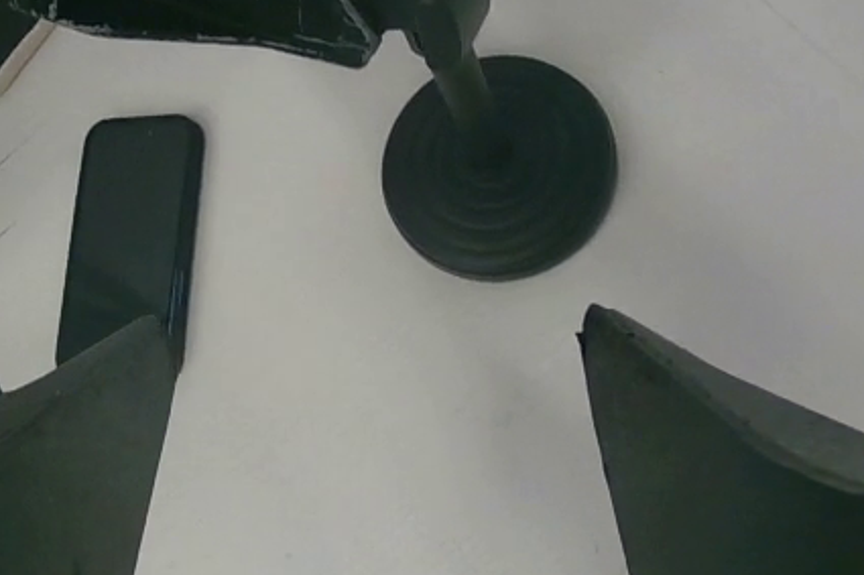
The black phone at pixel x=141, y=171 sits 445 millimeters from the camera.
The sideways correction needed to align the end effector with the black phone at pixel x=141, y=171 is 136 millimeters to the left.
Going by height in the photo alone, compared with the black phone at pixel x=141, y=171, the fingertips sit lower.
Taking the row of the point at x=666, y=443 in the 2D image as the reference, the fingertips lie above it.
